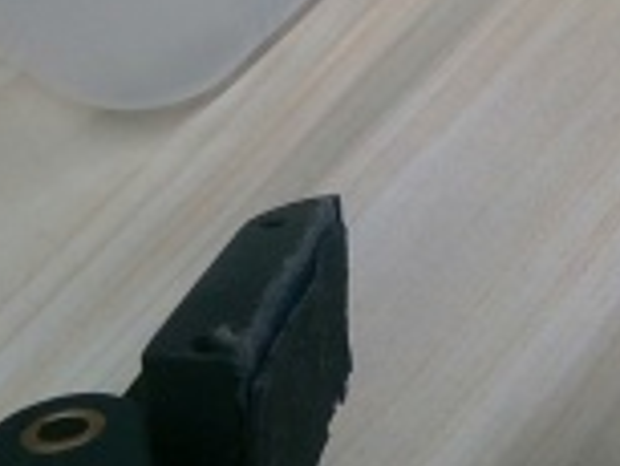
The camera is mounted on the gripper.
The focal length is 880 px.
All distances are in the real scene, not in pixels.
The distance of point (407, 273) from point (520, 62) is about 2 inches.
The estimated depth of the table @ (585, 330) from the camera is 6 inches.
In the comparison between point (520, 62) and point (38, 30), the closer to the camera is point (38, 30).
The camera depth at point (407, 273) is 6 inches.
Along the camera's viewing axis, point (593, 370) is 6 inches out.
